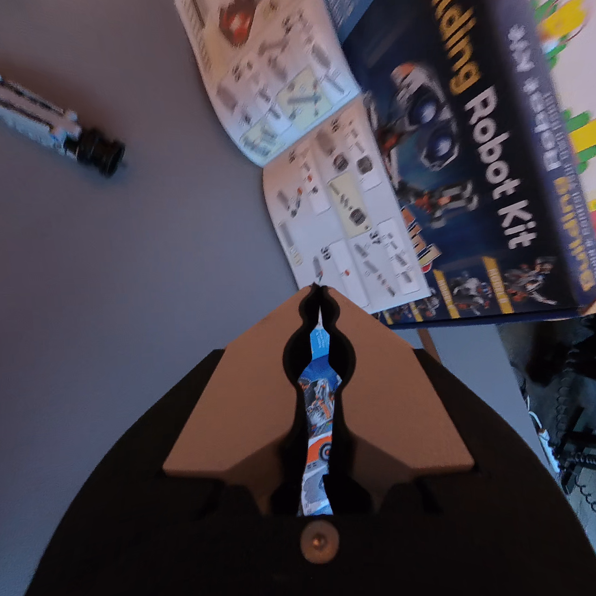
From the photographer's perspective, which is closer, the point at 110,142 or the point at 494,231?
the point at 494,231

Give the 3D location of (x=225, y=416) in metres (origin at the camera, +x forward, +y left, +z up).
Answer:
(0.075, 0.016, -0.028)

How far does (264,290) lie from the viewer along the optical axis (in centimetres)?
33.9

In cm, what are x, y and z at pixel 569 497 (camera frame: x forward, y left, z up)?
(186.8, -173.5, -127.6)

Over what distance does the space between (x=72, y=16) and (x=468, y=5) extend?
1.003 ft

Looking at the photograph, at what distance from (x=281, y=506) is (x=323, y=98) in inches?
14.83

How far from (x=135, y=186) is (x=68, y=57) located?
10.8 centimetres

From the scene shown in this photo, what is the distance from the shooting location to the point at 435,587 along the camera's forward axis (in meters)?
0.042

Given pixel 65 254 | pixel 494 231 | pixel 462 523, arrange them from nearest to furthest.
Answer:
pixel 462 523 → pixel 494 231 → pixel 65 254

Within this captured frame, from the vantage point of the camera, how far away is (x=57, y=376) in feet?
0.827

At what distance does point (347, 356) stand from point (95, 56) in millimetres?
349

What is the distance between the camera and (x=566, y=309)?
0.205 metres

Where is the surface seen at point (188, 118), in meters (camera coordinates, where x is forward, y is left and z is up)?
(0.330, 0.101, 0.168)

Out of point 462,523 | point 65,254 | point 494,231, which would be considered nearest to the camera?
point 462,523

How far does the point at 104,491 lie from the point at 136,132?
31.8 centimetres

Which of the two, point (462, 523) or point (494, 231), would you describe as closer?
point (462, 523)

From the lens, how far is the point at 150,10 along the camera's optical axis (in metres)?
0.328

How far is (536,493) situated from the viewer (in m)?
0.055

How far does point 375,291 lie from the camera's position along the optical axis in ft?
1.035

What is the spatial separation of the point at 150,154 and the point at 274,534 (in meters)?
0.329

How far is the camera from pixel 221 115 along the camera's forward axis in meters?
0.331

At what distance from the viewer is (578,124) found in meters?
0.259
